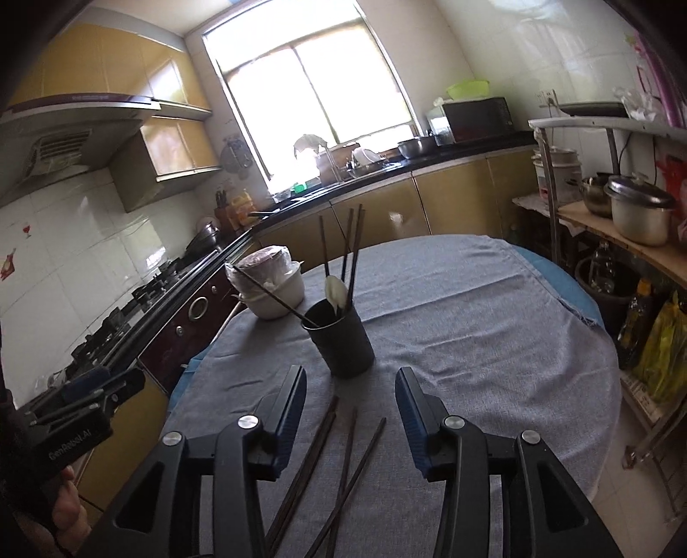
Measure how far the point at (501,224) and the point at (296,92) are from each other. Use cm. Around 160 cm.
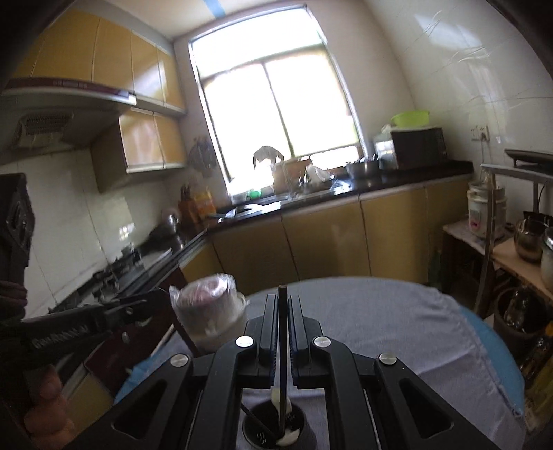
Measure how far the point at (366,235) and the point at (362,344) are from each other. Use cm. Around 81 cm.
